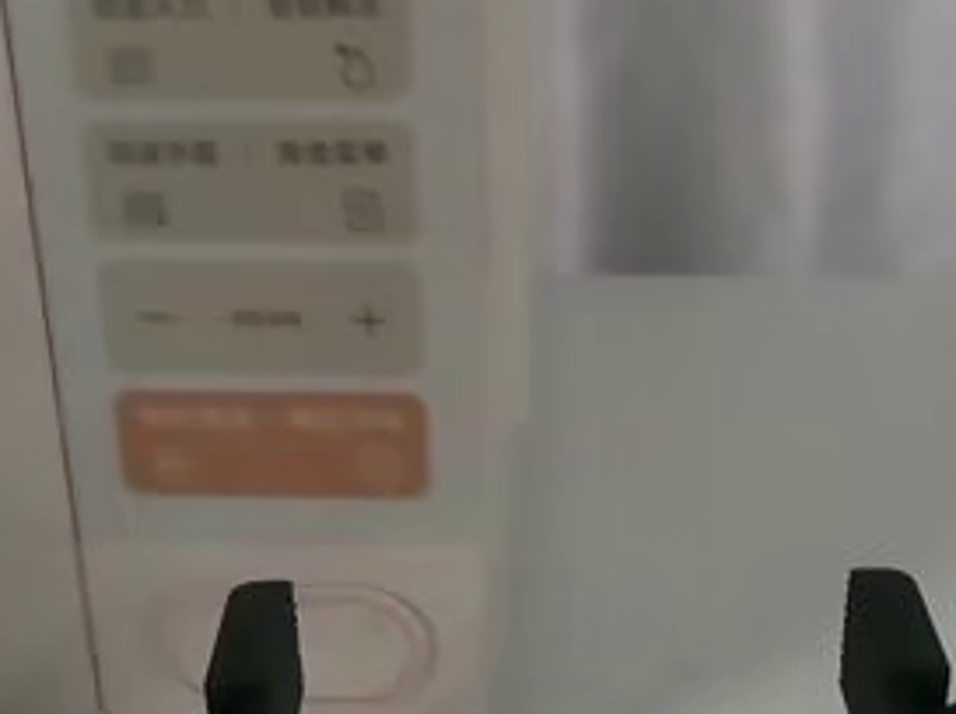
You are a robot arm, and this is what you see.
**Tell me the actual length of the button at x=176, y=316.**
58 mm

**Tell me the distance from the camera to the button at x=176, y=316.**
252 mm

